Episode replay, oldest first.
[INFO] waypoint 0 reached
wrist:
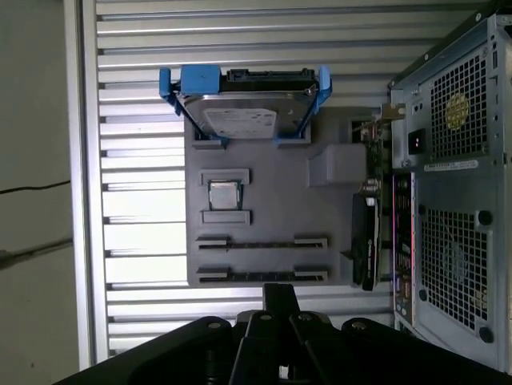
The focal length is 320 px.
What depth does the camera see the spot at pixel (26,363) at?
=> Estimated at 120.9 cm.
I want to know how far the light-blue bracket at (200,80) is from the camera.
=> About 21.2 cm.
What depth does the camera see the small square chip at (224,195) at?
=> Somewhere near 35.6 cm.
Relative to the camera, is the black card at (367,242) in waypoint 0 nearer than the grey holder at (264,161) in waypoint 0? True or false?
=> true
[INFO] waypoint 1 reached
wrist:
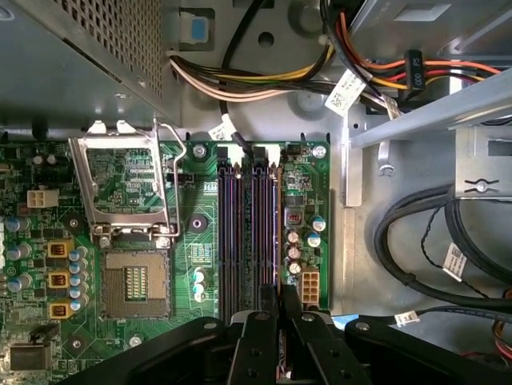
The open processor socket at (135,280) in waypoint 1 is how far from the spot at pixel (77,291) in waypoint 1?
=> I'd say 3.2 cm.
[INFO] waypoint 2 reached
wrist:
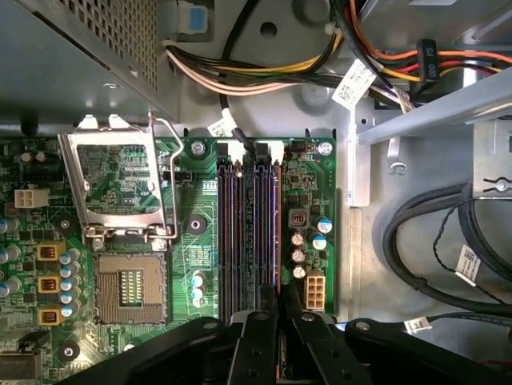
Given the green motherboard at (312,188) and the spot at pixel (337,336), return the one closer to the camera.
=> Closer: the spot at pixel (337,336)
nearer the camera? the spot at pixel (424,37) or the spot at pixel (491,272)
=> Pretty sure it's the spot at pixel (424,37).
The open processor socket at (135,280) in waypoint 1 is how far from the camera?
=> The open processor socket at (135,280) in waypoint 1 sits about 19.2 cm away.
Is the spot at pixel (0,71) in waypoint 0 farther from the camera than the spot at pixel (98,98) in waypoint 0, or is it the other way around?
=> The more distant is the spot at pixel (0,71) in waypoint 0.
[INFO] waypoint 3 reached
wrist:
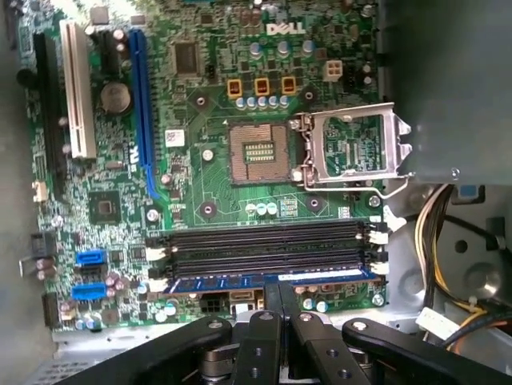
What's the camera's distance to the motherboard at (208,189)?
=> Its depth is about 22.2 cm.
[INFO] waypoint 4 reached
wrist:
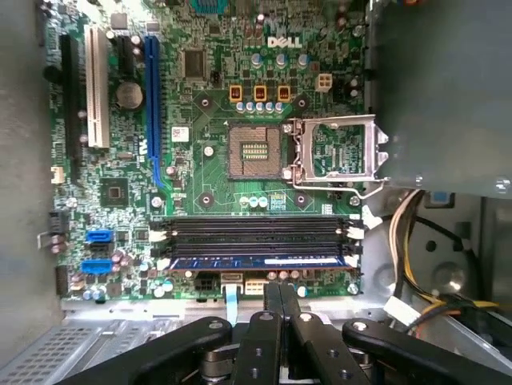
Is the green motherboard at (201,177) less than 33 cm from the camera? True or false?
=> true
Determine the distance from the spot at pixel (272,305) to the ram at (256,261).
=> Somewhere around 9.9 cm.
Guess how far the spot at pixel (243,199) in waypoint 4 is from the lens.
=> It's about 25.0 cm away.
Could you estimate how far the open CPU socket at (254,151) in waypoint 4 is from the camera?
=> It's about 24.7 cm away.
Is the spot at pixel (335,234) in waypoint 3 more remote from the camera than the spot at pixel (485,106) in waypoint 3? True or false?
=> true
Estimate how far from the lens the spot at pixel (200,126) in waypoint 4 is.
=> Looks like 24.5 cm.
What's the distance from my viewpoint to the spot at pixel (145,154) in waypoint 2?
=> About 17.8 cm.
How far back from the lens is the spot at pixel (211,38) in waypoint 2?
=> I'd estimate 18.5 cm.
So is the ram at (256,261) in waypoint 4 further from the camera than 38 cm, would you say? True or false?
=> false
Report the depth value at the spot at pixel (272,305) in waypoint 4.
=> Maybe 13.8 cm.
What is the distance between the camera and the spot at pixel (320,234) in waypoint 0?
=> Maybe 36.5 cm.
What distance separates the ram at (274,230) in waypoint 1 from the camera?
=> Its depth is about 18.3 cm.
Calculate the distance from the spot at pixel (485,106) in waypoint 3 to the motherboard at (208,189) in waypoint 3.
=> I'd say 16.2 cm.
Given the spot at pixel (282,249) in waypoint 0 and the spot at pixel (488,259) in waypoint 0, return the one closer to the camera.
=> The spot at pixel (488,259) in waypoint 0 sits closer.
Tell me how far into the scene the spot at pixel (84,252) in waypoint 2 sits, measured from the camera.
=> Its depth is about 18.0 cm.
